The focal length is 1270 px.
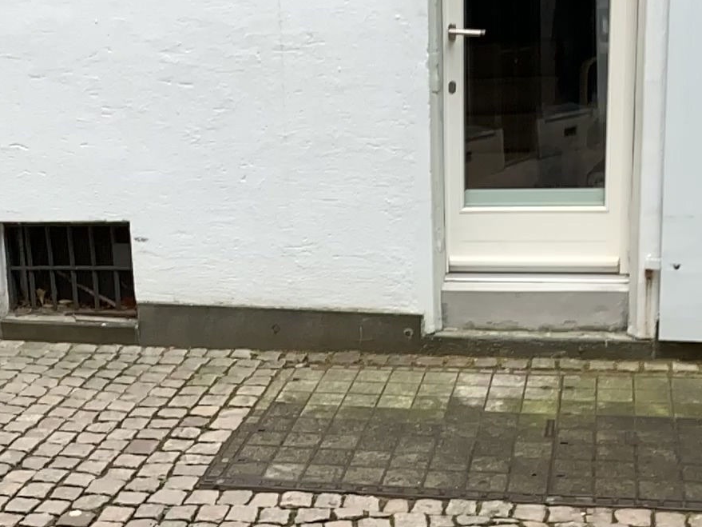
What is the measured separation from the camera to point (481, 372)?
15.8 ft

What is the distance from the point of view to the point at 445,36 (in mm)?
4955

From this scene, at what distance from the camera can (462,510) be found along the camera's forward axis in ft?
12.2

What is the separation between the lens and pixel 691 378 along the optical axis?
4654 mm

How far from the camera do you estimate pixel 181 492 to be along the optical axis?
3924 mm

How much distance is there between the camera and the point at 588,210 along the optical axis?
5019 millimetres

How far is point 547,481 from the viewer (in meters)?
3.89

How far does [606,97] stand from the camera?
495 centimetres
